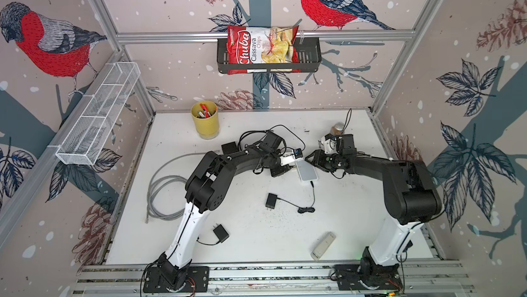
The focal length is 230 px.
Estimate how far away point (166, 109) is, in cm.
126.8
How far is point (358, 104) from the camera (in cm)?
125.2
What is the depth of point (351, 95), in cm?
121.9
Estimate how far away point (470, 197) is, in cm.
72.8
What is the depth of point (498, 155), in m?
0.640
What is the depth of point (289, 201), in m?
0.916
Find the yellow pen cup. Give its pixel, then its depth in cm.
(204, 113), 105.9 cm
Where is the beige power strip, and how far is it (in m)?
(327, 240), 0.790 m
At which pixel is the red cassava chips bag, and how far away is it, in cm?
(245, 44), 88.8 cm
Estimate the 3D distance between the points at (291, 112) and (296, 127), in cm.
12.7
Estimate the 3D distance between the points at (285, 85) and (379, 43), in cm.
43.8
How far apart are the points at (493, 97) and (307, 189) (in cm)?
62.8
